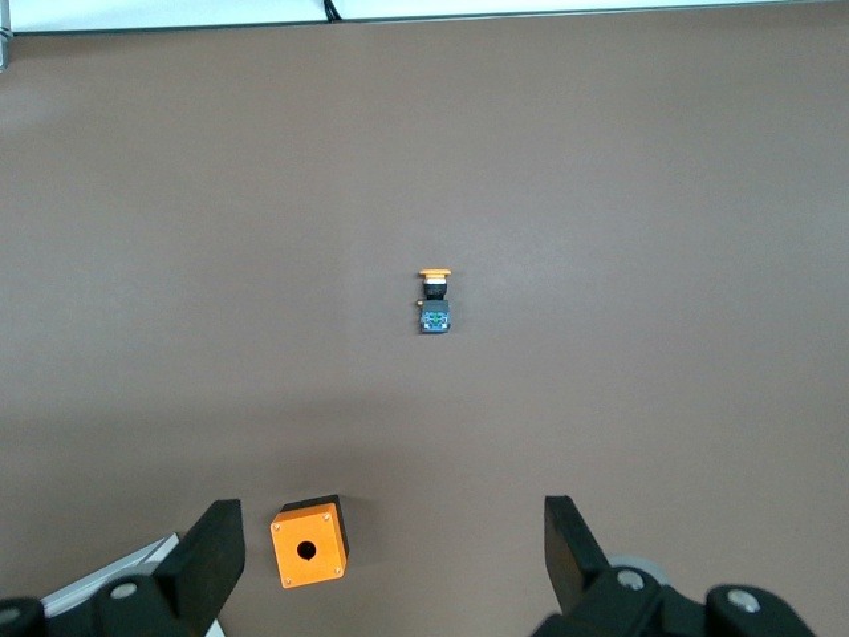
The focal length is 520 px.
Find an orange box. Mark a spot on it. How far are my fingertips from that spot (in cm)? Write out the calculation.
Where the fingertips would meet: pixel (393, 507), depth ≈ 16.4 cm
Orange box: pixel (308, 530), depth ≈ 59.2 cm
Ahead = object depth - fingertip depth = 59.2 - 16.4 = 42.8 cm
Right of the fingertips ≈ -12.7 cm
Down from the fingertips ≈ 18.3 cm
Distance = √(ahead² + right² + down²) = √(42.8² + (-12.7)² + 18.3²) = 48.2 cm
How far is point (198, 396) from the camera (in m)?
0.646
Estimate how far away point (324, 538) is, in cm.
59.2
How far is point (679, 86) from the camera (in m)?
0.647
